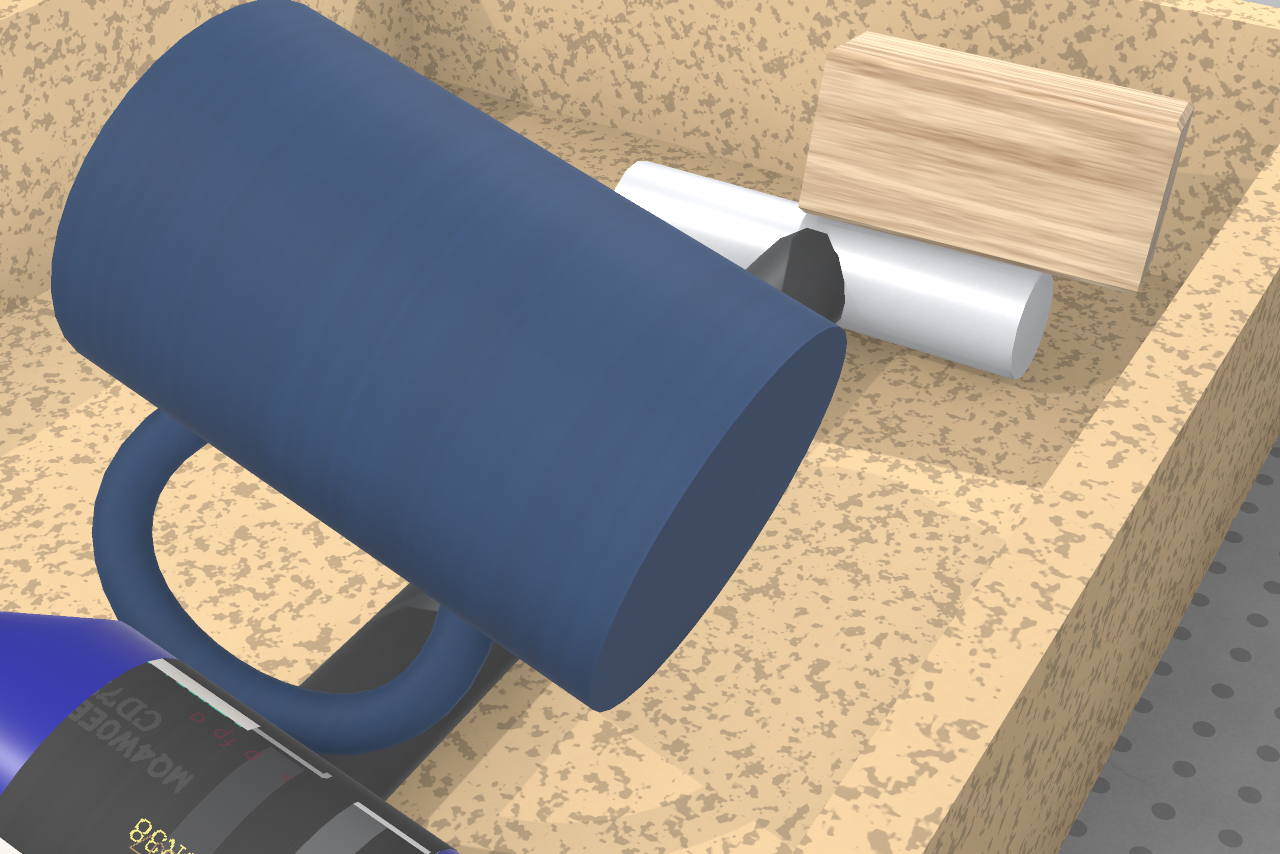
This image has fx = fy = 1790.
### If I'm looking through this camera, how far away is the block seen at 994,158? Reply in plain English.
0.413 m or so.

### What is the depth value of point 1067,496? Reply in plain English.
The camera is 0.273 m from point 1067,496.

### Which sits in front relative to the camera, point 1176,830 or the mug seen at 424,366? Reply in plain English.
That would be the mug seen at 424,366.

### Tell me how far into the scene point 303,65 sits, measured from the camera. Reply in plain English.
Maybe 0.280 m.

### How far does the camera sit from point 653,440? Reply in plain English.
That's 0.250 m.

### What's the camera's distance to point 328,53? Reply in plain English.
I'd say 0.285 m.

